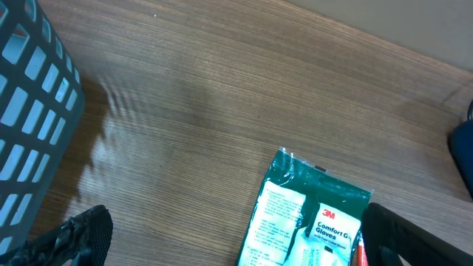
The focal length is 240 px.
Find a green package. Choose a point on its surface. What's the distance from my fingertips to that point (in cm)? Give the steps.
Where the fingertips would meet: at (234, 218), depth ≈ 9.5 cm
Green package: at (303, 231), depth ≈ 28.1 cm
Ahead = object depth − fingertip depth = 28.1 − 9.5 = 18.6 cm
Right of the fingertips ≈ 7.9 cm
Down from the fingertips ≈ 8.2 cm
Distance = √(ahead² + right² + down²) = √(18.6² + 7.9² + 8.2²) = 21.8 cm
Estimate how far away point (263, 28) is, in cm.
37.1
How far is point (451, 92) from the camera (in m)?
0.40
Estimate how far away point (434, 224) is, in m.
0.33
